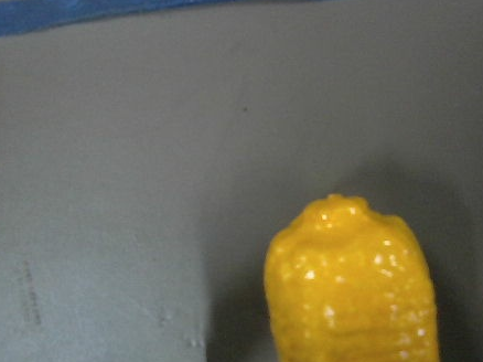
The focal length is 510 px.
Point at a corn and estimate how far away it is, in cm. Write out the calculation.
Pixel: (350, 293)
Edge pixels: (277, 346), (435, 334)
Size in the image = sqrt((435 - 277)**2 + (346 - 334)**2) = 158 px
Physical size ~ 4.0 cm
Distance from the camera = focal length * physical size / size in the image = 510 * 4.0 / 158 = 12.9 cm
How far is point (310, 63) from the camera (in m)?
0.147
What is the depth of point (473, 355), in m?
0.157
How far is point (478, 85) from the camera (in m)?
0.147
